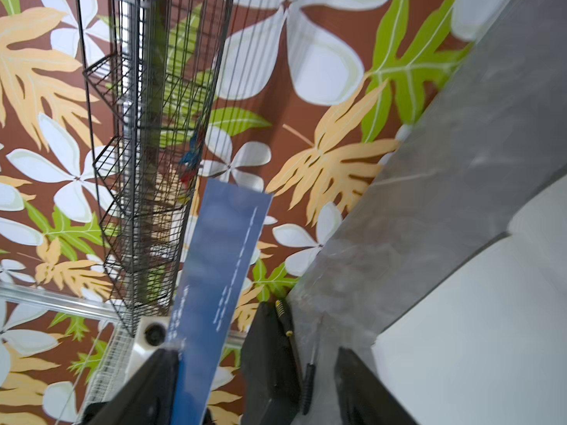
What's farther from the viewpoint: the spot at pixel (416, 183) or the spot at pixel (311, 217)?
the spot at pixel (311, 217)
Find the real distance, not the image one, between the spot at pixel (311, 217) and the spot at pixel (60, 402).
74.1 cm
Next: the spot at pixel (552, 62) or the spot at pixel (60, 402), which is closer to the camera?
the spot at pixel (552, 62)
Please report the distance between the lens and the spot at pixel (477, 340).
23.2 cm
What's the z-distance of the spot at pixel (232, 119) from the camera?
40.2 cm
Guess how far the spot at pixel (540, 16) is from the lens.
27.1 cm
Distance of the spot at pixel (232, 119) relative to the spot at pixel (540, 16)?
34.1 cm
